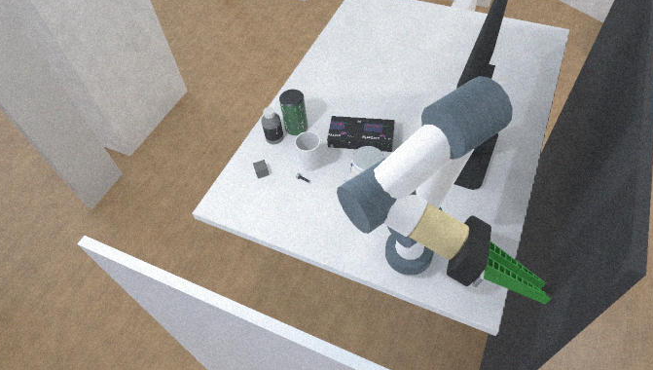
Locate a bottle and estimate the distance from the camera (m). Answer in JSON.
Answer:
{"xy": [272, 126], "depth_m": 1.238}

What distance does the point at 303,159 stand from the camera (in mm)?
1190

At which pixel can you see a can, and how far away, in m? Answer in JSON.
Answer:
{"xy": [294, 111], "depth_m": 1.229}

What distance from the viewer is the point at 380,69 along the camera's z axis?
1.450 meters

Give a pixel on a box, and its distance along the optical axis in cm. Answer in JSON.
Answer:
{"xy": [360, 132], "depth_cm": 125.5}

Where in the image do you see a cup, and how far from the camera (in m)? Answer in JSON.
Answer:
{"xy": [308, 156], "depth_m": 1.171}

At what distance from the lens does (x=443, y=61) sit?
145.2 centimetres

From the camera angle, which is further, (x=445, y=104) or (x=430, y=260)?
(x=430, y=260)

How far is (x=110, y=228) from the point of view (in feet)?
7.235

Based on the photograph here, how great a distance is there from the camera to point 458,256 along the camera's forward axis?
662 mm

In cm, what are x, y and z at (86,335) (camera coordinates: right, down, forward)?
(-98.0, 61.3, 191.0)

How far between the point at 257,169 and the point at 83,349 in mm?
1252

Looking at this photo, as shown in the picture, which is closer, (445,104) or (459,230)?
(445,104)

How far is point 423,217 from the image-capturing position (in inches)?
26.44

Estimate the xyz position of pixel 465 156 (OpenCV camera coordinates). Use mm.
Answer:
(202, -42, 672)

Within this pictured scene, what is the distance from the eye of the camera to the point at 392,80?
4.651 feet

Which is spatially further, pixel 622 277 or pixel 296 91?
pixel 296 91

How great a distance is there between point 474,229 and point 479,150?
591 mm

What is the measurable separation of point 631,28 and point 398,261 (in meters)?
0.752

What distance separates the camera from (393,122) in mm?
1270

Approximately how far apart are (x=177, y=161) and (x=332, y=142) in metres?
1.406
